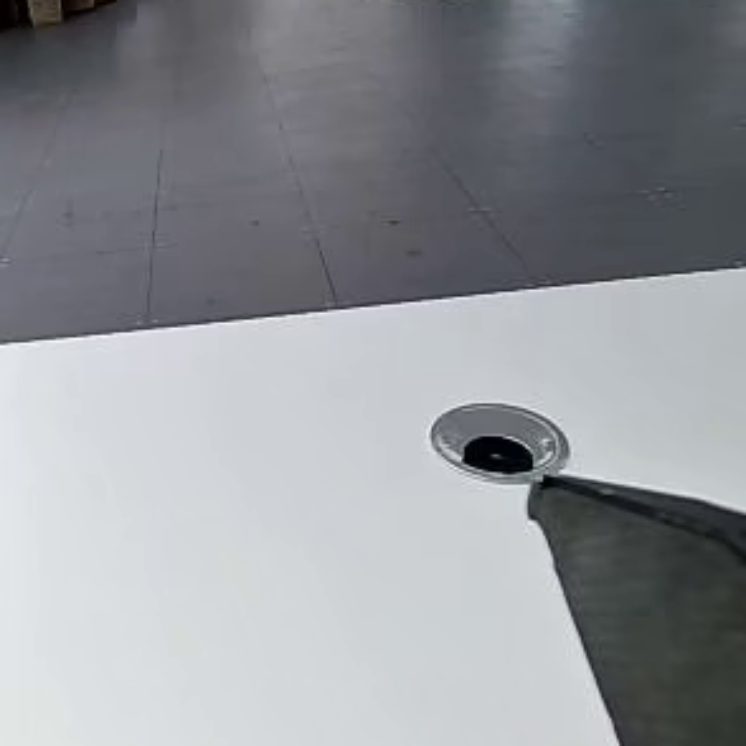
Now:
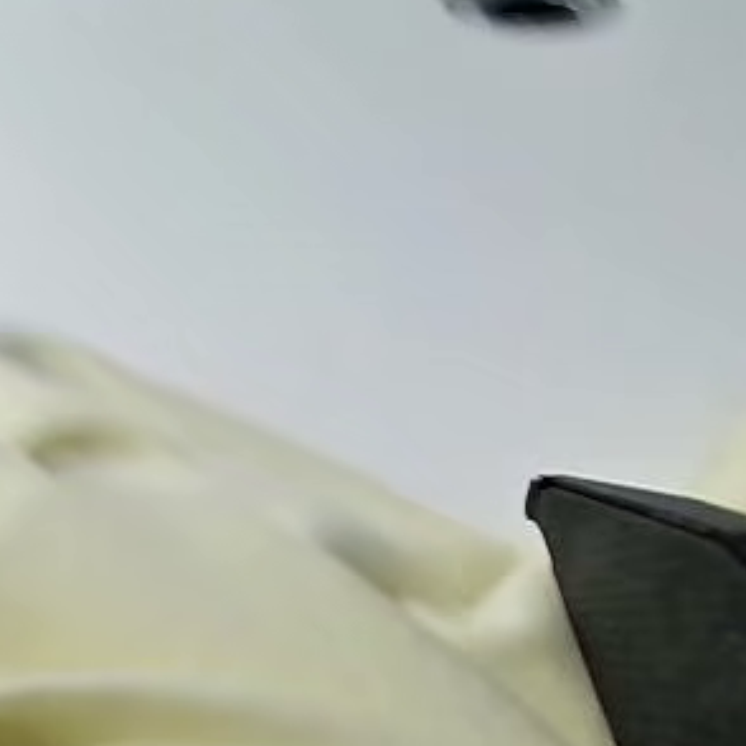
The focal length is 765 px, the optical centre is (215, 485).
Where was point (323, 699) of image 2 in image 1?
out of view
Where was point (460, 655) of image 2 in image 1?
out of view
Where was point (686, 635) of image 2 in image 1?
on the gripper
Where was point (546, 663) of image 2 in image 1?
out of view
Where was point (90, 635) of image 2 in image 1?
out of view
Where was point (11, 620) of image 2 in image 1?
out of view
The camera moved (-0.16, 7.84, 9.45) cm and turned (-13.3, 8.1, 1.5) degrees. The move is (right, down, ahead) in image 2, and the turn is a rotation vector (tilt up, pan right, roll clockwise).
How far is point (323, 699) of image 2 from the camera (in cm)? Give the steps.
Match in image 1: out of view, so can't triangulate
Depth by eye ≈ 8.1 cm
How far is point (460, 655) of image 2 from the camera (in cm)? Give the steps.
Match in image 1: out of view, so can't triangulate
Depth by eye ≈ 8.9 cm
